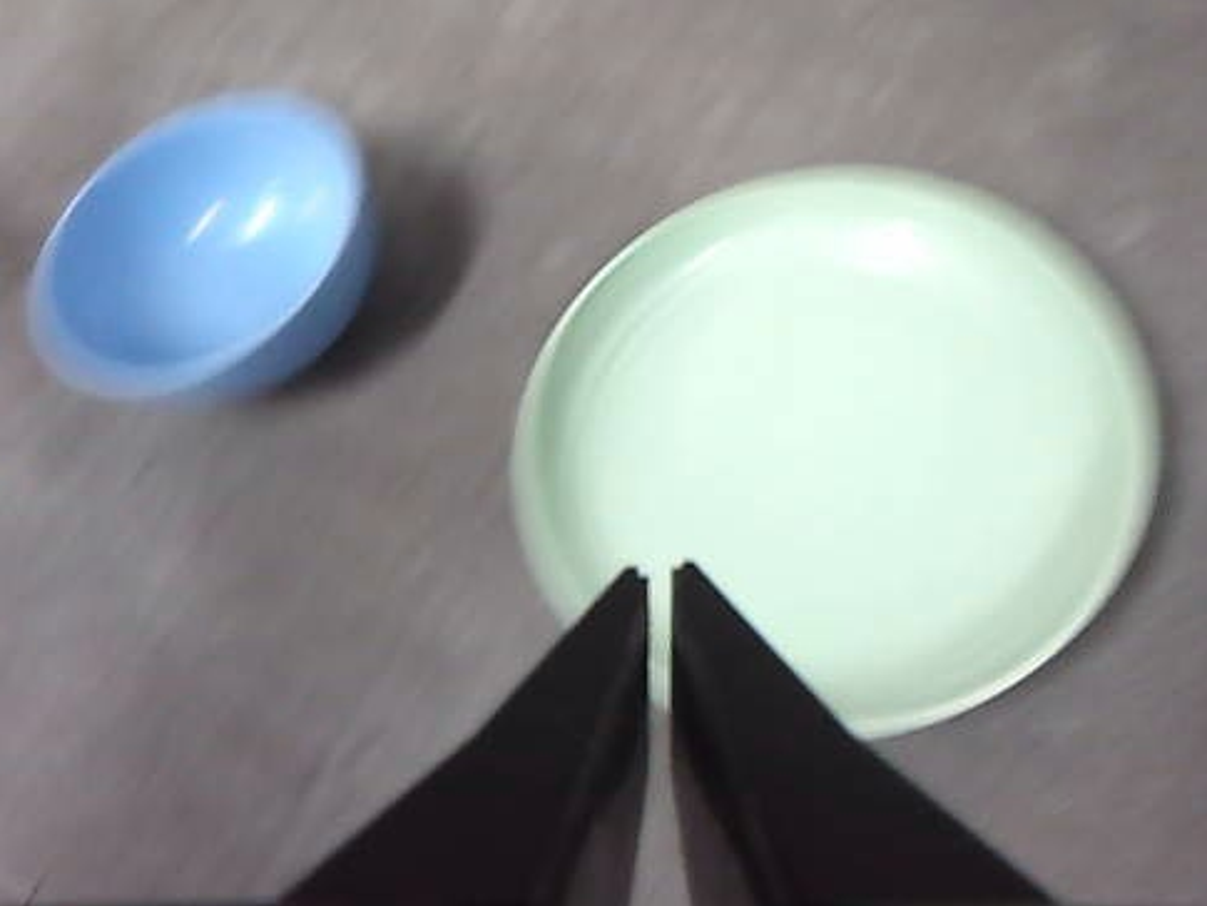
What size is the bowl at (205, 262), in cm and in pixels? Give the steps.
Actual size ≈ 13.3 cm
Edges: (37, 258), (378, 239)
Size in pixels = √((378 − 37)² + (258 − 239)²) = 342 px
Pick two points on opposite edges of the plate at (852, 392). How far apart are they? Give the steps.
Actual size ≈ 20.2 cm
Edges: (527, 393), (1150, 498)
Size in pixels = √((1150 − 527)² + (498 − 393)²) = 632 px
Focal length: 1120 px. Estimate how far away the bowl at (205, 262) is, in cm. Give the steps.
Depth = focal length × actual size ÷ size in pixels = 1120 × 13.3 ÷ 342 = 43.6 cm
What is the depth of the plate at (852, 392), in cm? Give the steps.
Depth = focal length × actual size ÷ size in pixels = 1120 × 20.2 ÷ 632 = 35.8 cm
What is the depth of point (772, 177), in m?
0.45
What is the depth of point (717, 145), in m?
0.46
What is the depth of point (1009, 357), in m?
0.38
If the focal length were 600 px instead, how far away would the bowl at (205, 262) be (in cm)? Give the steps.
Depth = focal length × actual size ÷ size in pixels = 600 × 13.3 ÷ 342 = 23.3 cm
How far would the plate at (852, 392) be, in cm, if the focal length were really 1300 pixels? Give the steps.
Depth = focal length × actual size ÷ size in pixels = 1300 × 20.2 ÷ 632 = 41.6 cm
